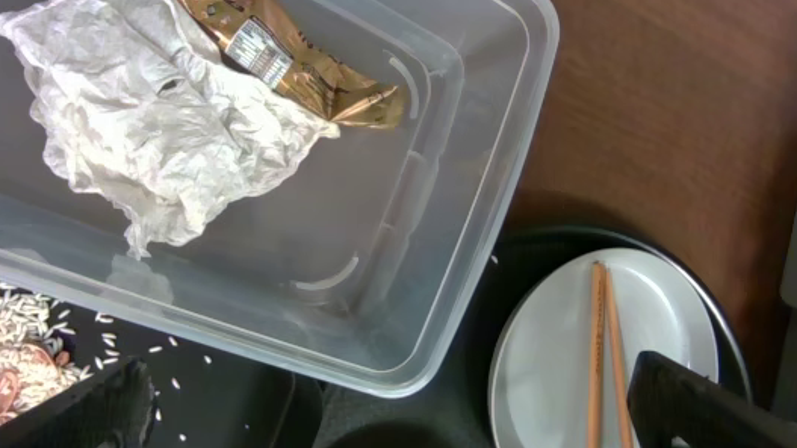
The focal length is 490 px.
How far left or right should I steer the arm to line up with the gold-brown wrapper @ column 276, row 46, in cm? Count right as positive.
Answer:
-6.0
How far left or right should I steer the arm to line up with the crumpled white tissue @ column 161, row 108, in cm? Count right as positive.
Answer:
-10.8
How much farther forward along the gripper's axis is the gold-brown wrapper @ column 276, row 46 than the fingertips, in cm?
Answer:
18.9
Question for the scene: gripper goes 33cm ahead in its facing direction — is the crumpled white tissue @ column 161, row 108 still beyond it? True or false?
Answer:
False.
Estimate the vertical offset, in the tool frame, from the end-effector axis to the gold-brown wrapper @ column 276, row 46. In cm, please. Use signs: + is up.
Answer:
3.6
